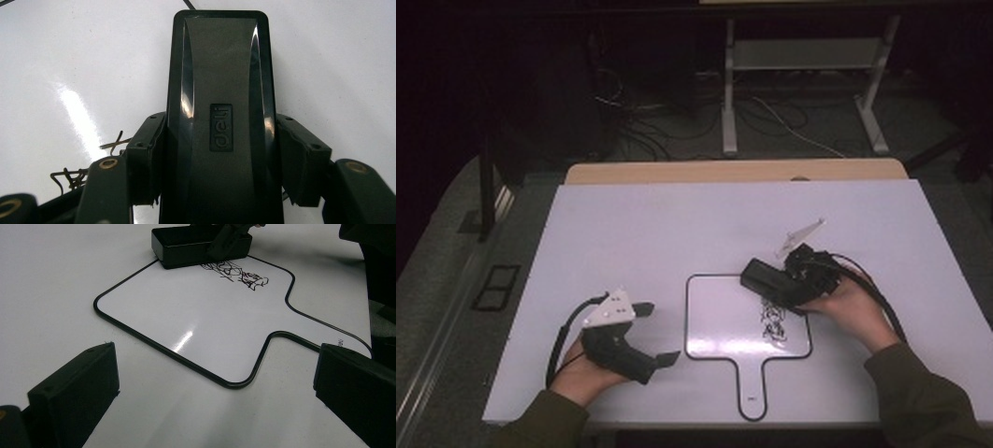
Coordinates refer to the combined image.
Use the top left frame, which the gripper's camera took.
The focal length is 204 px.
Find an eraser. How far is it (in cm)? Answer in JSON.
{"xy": [219, 121], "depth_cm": 7.7}
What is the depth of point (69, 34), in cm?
13.7
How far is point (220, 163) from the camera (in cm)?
7.3
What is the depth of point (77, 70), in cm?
12.9
